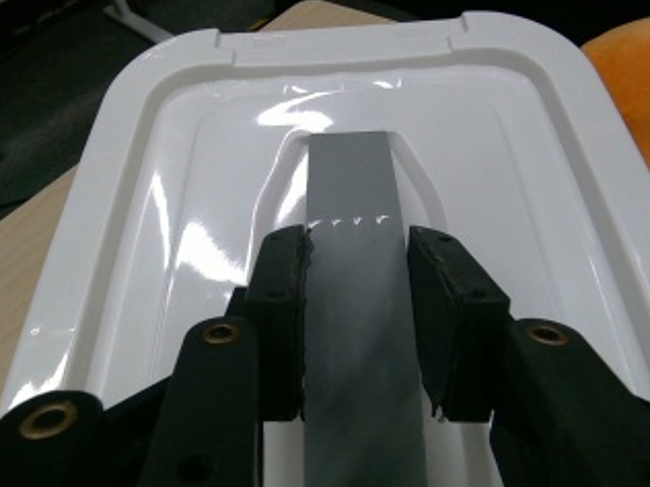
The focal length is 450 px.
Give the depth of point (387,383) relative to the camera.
8.5cm
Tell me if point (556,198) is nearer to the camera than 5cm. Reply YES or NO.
NO
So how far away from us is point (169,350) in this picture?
9.9cm
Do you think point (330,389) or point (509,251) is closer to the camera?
Point (330,389)
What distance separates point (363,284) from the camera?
9.5cm
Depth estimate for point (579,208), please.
11.8cm
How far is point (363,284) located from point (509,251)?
4.2cm
